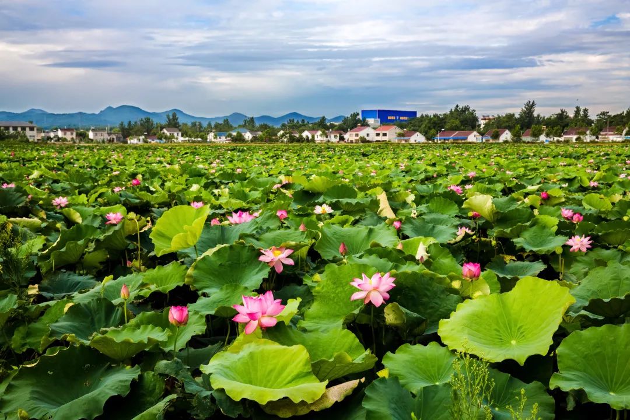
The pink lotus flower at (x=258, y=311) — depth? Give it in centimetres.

about 226.4 centimetres

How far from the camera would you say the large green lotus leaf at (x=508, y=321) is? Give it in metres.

about 2.278 metres

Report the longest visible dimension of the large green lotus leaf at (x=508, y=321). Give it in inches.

about 20.3 inches

